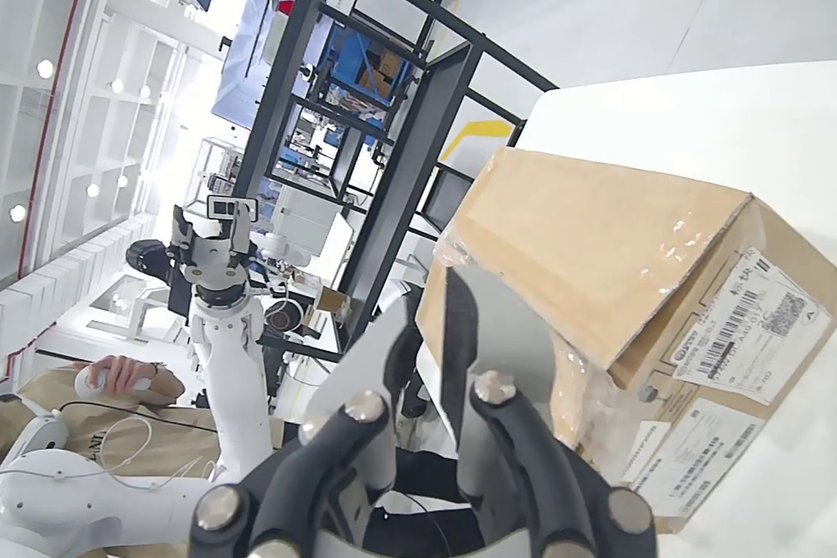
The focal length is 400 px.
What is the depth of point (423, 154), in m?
0.895
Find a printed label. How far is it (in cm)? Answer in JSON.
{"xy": [760, 326], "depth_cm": 25.1}
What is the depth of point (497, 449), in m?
0.076
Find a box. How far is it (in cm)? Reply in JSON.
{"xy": [682, 287], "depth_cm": 22.3}
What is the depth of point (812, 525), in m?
0.253
